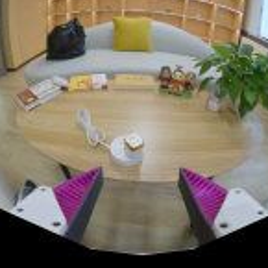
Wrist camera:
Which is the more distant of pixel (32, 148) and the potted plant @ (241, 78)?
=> Pixel (32, 148) is farther.
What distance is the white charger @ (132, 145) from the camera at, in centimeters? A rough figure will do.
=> Roughly 41 cm.
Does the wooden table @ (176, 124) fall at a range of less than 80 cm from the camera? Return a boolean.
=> True
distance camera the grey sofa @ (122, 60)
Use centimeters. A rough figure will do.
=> The depth is 122 cm.
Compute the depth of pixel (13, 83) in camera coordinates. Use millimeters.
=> Somewhere near 1616 mm.
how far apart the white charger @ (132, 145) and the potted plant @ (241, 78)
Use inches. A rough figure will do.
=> It's about 20 in.
